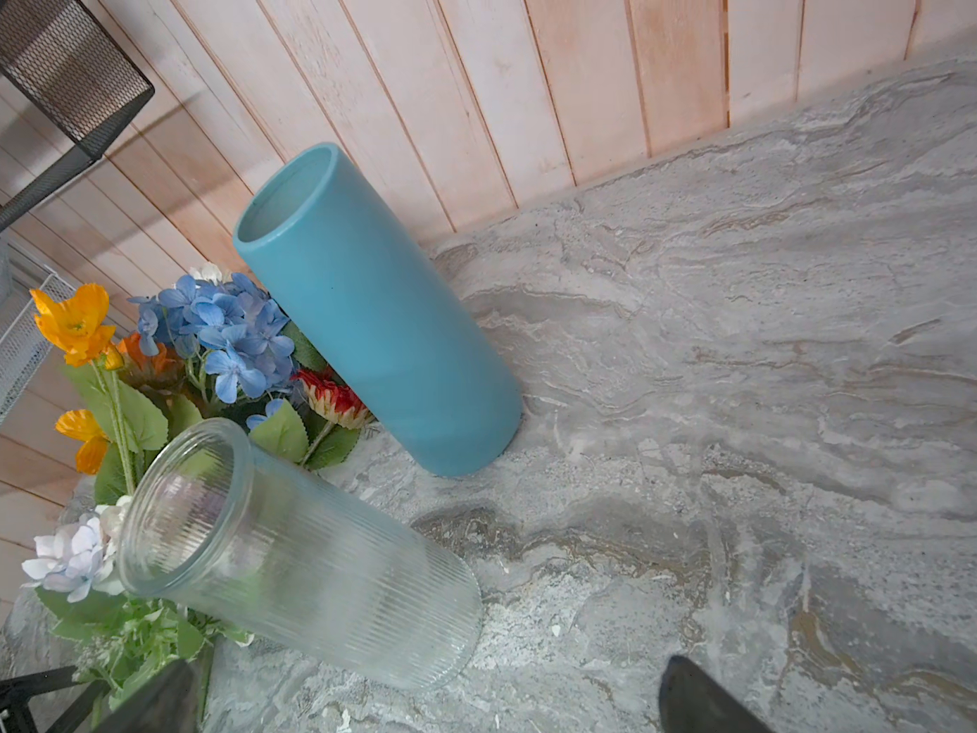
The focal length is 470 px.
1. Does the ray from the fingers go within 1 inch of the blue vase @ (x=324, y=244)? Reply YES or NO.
NO.
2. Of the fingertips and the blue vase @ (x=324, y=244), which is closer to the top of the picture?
The blue vase @ (x=324, y=244).
